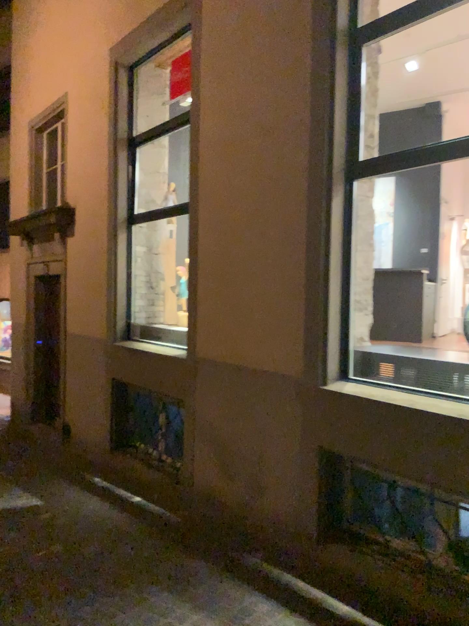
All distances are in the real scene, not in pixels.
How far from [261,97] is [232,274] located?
1300 mm

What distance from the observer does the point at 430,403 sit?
2.81m

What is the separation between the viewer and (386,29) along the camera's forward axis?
3.17 m

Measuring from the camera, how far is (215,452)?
4.24 m

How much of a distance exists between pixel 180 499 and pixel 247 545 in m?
1.04

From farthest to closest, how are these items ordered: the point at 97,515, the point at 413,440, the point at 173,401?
the point at 173,401, the point at 97,515, the point at 413,440

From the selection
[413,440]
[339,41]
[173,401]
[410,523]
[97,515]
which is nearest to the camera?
[413,440]

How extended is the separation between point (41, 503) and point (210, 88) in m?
3.76

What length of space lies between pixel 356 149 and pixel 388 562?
8.24 ft

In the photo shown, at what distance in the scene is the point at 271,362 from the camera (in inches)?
146

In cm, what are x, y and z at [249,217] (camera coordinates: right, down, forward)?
(12, -66, 389)

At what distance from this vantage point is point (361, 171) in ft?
10.7

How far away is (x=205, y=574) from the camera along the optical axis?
3.22 metres

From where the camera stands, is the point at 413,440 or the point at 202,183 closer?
the point at 413,440

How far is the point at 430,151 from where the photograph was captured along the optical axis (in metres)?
2.88

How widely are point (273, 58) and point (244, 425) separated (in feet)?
8.71

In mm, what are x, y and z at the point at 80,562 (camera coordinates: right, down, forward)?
(-1003, 1679, 3430)

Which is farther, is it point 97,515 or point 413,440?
point 97,515

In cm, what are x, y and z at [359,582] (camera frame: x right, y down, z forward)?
(73, 159, 303)

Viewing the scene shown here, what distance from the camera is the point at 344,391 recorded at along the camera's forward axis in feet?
10.4

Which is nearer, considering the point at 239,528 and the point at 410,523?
the point at 410,523

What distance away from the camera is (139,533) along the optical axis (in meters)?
3.86

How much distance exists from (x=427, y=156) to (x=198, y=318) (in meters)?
2.24
